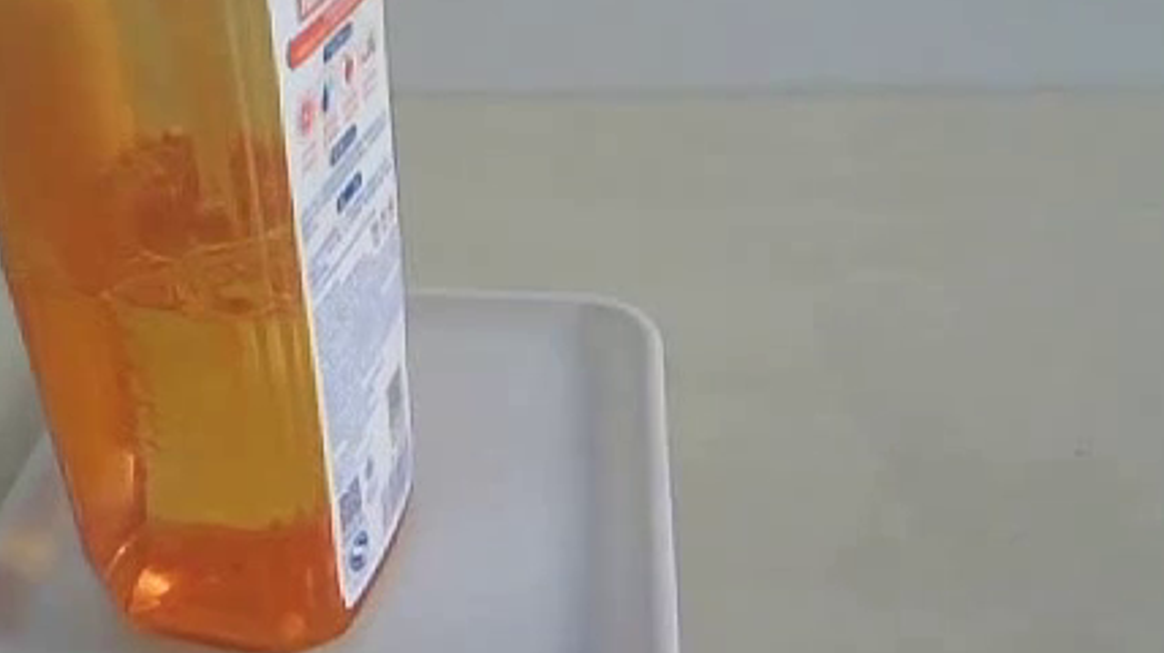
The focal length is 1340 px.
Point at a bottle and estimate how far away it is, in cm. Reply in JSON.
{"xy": [159, 20], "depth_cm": 25.5}
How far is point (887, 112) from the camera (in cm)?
62.7
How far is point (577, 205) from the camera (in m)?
0.56
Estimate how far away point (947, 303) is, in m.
0.49
